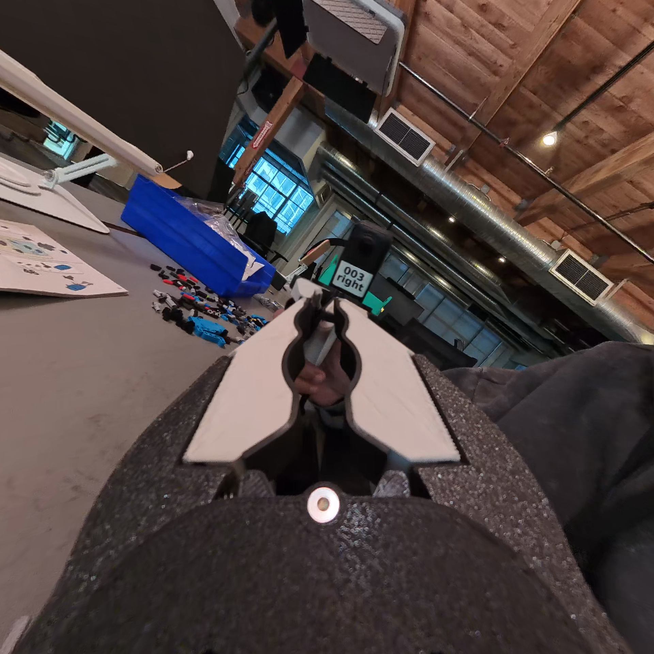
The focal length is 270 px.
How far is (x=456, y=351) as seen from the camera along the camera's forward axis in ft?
4.767

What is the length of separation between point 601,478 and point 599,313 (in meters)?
4.350

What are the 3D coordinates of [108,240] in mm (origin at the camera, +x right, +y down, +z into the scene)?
(-342, -134, 429)

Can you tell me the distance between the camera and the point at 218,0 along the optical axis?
140.97 inches

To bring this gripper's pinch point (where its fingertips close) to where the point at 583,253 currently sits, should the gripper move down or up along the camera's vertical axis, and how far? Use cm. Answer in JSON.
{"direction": "up", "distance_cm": 97.6}

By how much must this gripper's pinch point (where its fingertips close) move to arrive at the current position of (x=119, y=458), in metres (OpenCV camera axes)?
(-0.127, 0.095, 0.015)

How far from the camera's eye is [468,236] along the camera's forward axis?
16.230 ft

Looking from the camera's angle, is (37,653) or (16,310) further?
(16,310)

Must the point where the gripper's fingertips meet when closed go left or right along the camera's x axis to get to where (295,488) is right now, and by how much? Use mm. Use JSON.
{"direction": "left", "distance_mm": 28}

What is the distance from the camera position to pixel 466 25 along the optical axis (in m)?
2.520

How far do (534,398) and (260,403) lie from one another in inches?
14.62

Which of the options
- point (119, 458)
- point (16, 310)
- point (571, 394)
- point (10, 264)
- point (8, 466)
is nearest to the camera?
point (8, 466)

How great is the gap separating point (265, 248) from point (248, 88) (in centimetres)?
362.7

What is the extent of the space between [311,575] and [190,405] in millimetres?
52

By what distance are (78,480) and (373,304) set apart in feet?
4.703

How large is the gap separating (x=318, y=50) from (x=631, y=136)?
10.643ft

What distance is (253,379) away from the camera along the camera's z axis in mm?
84

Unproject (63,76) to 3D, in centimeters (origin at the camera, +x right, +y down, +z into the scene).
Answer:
(-28.8, -27.4, 30.0)

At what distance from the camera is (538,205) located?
3.385m

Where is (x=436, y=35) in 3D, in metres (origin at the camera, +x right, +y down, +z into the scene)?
(1.101, -2.936, 2.767)

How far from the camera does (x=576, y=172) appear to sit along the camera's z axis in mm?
3018

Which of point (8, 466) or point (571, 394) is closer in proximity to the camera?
point (8, 466)

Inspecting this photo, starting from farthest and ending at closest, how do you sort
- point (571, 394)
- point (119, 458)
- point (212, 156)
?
point (212, 156)
point (571, 394)
point (119, 458)

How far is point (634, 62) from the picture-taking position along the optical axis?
1.910 meters

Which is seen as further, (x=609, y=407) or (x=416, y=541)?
(x=609, y=407)

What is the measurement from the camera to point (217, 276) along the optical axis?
0.556 m

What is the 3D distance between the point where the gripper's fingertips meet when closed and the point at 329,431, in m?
0.260
